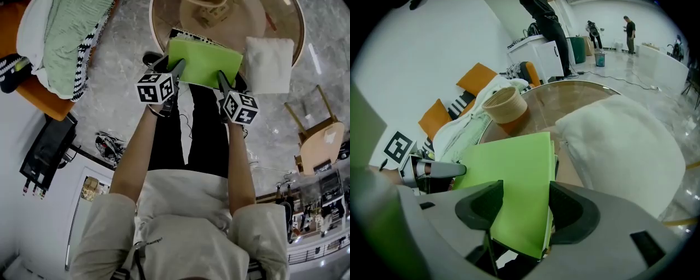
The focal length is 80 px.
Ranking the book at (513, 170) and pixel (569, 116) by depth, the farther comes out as pixel (569, 116).
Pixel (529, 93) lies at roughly 424mm from the camera.
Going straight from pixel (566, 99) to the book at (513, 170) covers 351mm.
